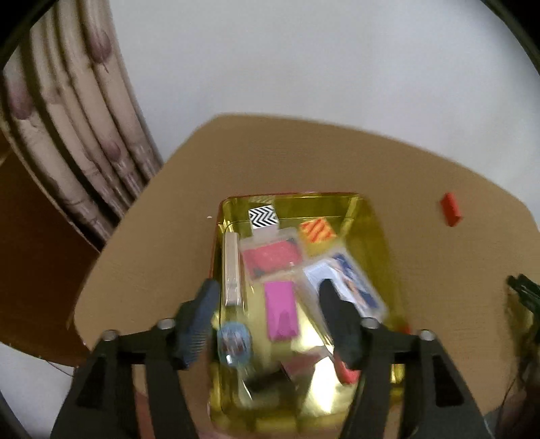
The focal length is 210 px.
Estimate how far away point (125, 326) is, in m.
0.195
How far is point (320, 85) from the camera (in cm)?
36.6
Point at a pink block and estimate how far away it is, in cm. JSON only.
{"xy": [282, 317], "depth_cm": 18.5}
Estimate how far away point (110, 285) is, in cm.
22.8
